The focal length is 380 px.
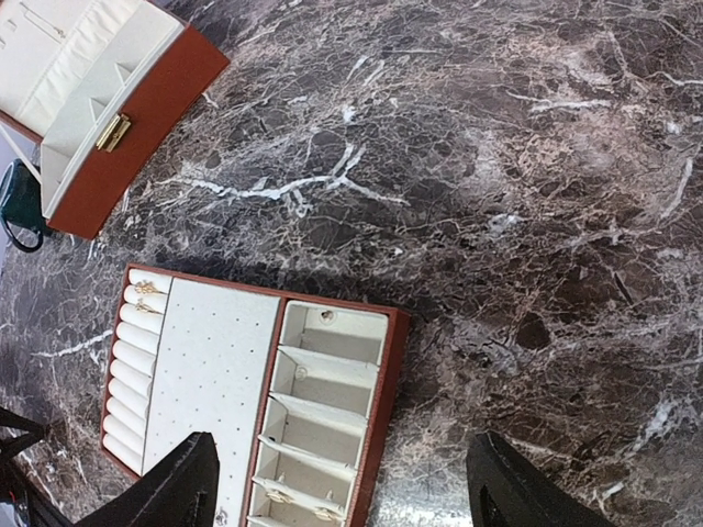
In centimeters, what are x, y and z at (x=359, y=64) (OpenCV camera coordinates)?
(1.3, -13.9, 23.6)

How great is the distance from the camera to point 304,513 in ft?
0.581

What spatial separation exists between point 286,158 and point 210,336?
0.405 feet

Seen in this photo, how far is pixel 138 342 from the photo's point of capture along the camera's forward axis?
0.233 metres

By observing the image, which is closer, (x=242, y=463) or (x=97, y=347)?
(x=242, y=463)

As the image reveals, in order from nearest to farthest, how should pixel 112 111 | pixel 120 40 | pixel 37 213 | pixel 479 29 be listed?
pixel 479 29
pixel 112 111
pixel 120 40
pixel 37 213

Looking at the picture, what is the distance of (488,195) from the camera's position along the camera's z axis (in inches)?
7.05

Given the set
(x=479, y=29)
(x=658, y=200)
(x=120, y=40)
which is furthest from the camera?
(x=120, y=40)

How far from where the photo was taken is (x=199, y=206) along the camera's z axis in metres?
0.268

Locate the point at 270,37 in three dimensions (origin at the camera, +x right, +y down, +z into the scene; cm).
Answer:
(-6.2, -20.0, 28.8)

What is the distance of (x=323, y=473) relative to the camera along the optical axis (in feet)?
0.580

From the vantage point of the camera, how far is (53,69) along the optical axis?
0.329 meters

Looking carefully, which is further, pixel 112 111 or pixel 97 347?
pixel 97 347

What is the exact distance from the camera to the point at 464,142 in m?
0.191

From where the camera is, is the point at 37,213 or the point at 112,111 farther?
the point at 37,213

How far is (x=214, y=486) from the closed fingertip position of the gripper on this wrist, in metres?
0.040

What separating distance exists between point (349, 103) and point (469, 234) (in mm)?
119

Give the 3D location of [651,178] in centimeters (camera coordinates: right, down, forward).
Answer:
(15.7, -4.3, 14.2)

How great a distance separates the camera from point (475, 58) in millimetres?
199

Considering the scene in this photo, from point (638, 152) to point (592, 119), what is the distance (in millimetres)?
31

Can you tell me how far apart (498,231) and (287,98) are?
178 millimetres

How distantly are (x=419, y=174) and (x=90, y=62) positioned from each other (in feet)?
1.424

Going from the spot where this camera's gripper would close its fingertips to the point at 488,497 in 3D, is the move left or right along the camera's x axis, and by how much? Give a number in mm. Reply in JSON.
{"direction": "right", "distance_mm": 38}

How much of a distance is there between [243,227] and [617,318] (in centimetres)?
22.3

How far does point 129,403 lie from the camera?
0.226 m

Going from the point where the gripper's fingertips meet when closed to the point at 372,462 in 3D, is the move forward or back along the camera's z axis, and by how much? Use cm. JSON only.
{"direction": "forward", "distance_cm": 6.6}

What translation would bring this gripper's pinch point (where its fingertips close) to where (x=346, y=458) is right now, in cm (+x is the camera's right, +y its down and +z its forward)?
(0.2, 4.8, 8.3)
